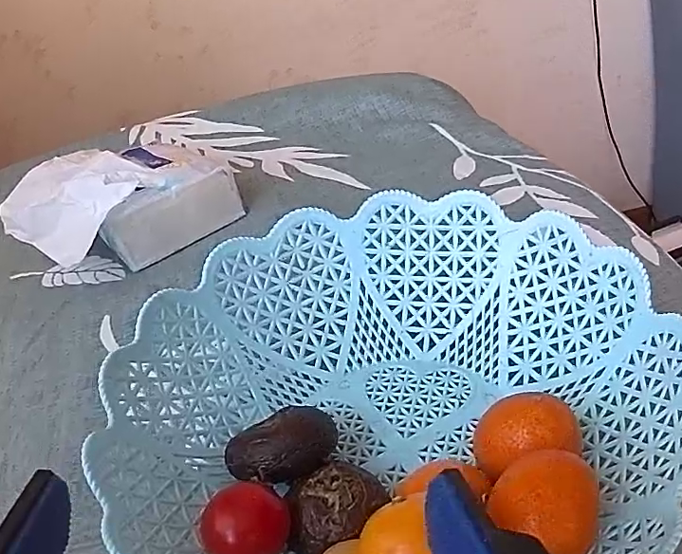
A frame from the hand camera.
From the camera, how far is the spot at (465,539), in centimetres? around 9.4 centimetres
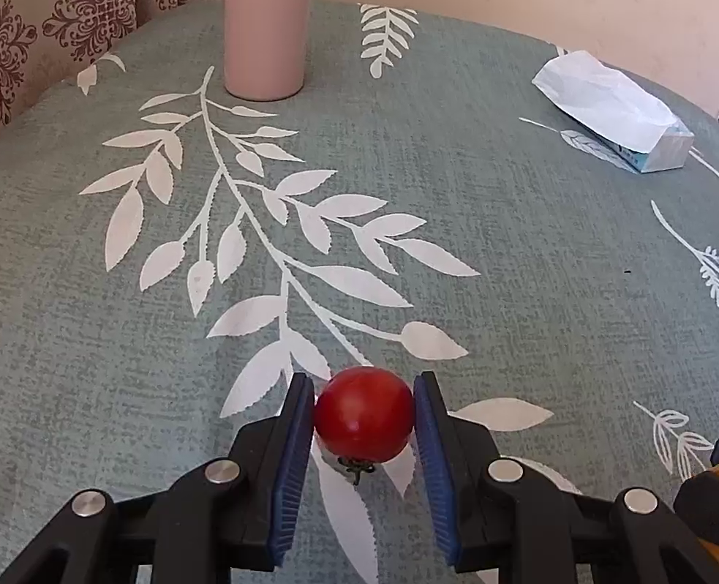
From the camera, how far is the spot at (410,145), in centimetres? around 28.4 centimetres
